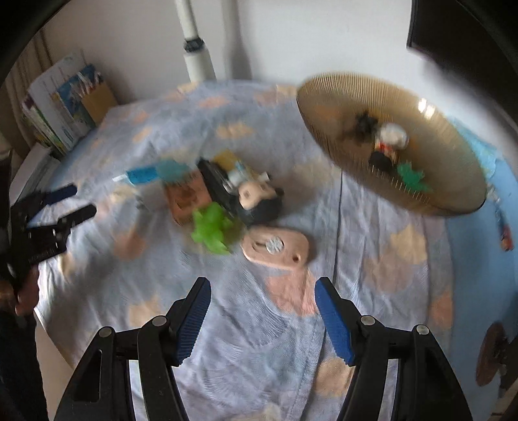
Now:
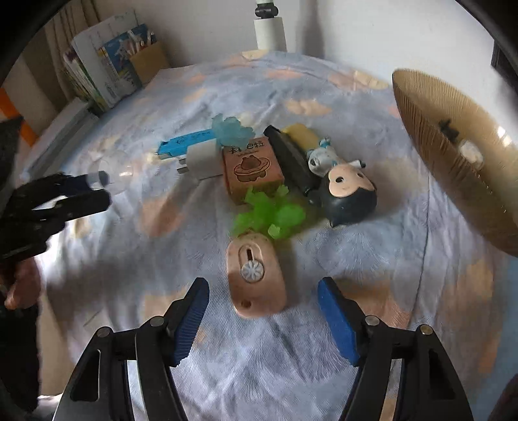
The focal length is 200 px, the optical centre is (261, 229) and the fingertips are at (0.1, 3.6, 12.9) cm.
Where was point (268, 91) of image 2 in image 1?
[200, 122]
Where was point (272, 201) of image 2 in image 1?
[205, 219]
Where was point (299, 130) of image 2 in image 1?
[225, 156]
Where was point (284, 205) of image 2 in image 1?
[213, 220]
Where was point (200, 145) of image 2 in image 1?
[150, 185]
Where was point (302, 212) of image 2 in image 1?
[230, 222]
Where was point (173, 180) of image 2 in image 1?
[134, 215]
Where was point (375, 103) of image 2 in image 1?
[295, 112]
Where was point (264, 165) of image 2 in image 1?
[197, 193]
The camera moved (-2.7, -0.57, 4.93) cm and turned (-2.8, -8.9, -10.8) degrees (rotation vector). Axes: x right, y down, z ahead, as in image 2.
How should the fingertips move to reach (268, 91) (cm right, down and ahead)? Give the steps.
In image 1: (200, 122)
Lens distortion: too large to triangulate
Depth ≈ 21.4 cm
Right of the camera ≈ 0.9 cm
Down from the camera ≈ -17.9 cm
From the fingertips = (right, down, depth) - fingertips = (0.9, -17.9, 21.4) - (0.1, 3.6, 12.9) = (0.8, -21.5, 8.5) cm
Is that point where the fingertips would close? no
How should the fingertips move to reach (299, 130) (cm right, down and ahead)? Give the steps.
In image 1: (225, 156)
Lens distortion: too large to triangulate
Depth ≈ 17.0 cm
Right of the camera ≈ 3.6 cm
Down from the camera ≈ -9.4 cm
From the fingertips = (right, down, depth) - fingertips = (3.6, -9.4, 17.0) - (0.1, 3.6, 12.9) = (3.5, -13.0, 4.1) cm
Is that point where the fingertips would close? no
